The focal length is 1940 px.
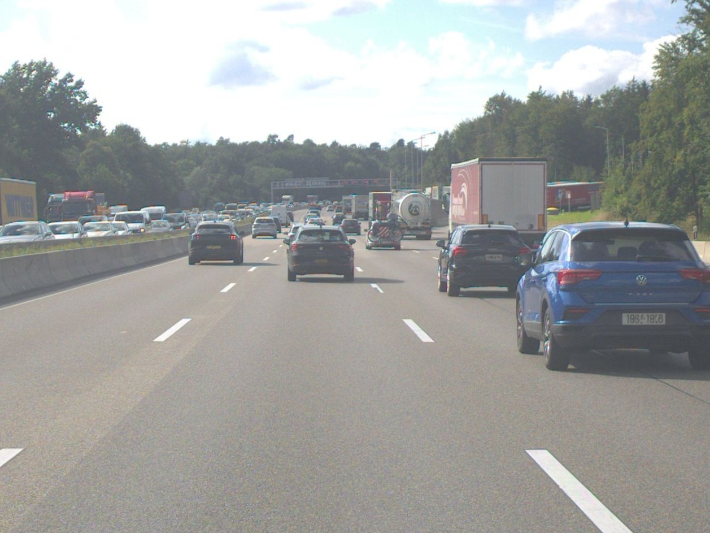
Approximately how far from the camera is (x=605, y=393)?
17.5 meters

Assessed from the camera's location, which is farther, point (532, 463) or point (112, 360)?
point (112, 360)

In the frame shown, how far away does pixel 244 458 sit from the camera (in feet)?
41.4

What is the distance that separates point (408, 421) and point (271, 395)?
245cm

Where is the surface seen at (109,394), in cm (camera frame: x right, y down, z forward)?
(-219, 114, 1726)

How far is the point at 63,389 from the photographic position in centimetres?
1785

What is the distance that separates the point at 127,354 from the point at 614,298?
6.62 metres

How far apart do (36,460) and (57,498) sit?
1.84m

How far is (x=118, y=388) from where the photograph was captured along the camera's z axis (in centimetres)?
1794

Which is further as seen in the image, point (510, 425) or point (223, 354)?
point (223, 354)

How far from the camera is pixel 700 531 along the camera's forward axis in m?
9.70

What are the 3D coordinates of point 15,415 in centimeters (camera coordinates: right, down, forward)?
(-270, 118, 1540)

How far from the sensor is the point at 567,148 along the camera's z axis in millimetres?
71325

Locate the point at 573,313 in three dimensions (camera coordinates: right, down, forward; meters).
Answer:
(2.17, 0.46, 19.22)

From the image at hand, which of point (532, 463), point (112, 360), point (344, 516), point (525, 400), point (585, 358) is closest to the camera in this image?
point (344, 516)

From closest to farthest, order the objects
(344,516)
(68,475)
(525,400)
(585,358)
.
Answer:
(344,516) → (68,475) → (525,400) → (585,358)

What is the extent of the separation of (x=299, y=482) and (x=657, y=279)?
7425 mm

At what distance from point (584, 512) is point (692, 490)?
111cm

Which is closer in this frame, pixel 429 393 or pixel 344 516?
pixel 344 516

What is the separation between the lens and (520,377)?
62.9ft

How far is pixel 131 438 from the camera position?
1381 centimetres

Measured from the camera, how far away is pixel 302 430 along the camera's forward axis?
1431 centimetres

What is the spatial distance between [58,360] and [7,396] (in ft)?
14.1
